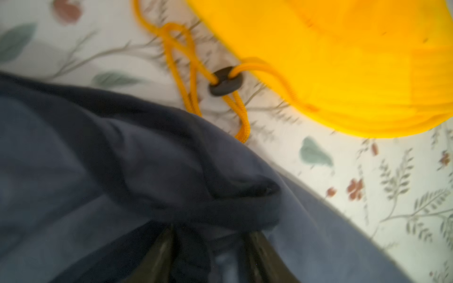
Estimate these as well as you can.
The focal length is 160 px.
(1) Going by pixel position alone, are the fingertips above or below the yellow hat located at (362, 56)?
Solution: below
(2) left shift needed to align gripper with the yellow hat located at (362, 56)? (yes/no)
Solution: no
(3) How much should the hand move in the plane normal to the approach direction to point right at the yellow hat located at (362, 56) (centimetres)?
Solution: 9.7 centimetres to the right; 8.7 centimetres up
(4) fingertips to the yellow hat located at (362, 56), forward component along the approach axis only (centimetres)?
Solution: around 5.2 centimetres
